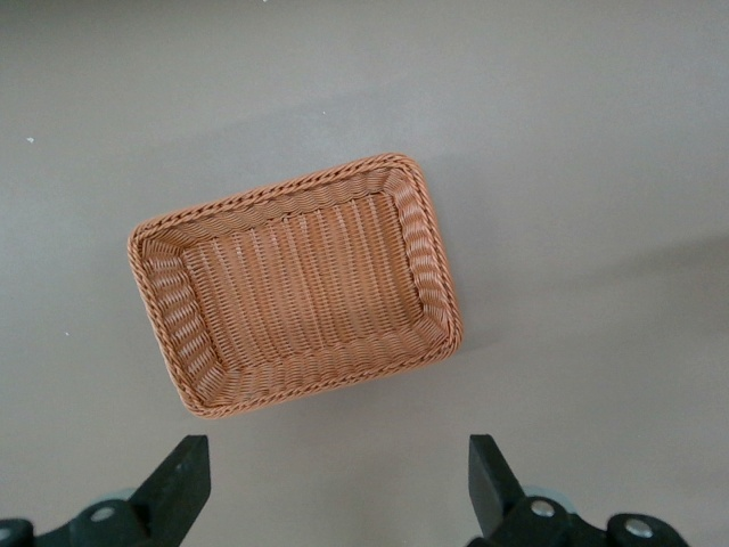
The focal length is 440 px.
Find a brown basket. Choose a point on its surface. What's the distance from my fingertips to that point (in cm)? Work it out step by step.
Where the fingertips would meet: pixel (340, 445), depth ~ 16.4 cm
Brown basket: pixel (296, 190), depth ~ 48.3 cm
Ahead = object depth - fingertip depth = 48.3 - 16.4 = 31.9 cm
Right of the fingertips ~ -6.8 cm
Down from the fingertips ~ -15.8 cm
Total distance = sqrt(ahead**2 + right**2 + down**2) = sqrt(31.9**2 + (-6.8)**2 + (-15.8)**2) = 36.2 cm
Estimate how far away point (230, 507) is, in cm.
60.2
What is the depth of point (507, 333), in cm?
57.0
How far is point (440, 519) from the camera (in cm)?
60.7
